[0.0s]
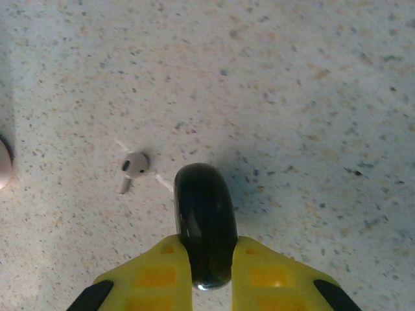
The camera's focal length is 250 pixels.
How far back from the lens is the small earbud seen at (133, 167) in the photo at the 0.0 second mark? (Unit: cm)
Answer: Roughly 13.7 cm.
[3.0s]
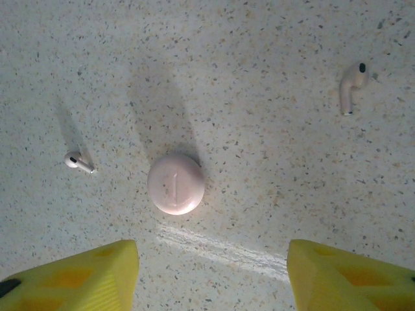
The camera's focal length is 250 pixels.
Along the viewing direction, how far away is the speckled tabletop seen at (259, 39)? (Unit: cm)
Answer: Estimated at 18.5 cm.
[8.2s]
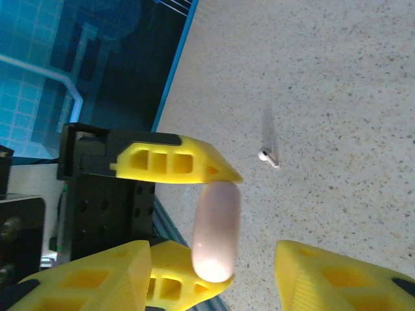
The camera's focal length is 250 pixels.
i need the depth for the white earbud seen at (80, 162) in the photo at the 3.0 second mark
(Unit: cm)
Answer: Roughly 24.6 cm from the viewpoint.
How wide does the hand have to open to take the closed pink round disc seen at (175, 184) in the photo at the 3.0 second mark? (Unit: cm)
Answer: 4.7 cm wide.
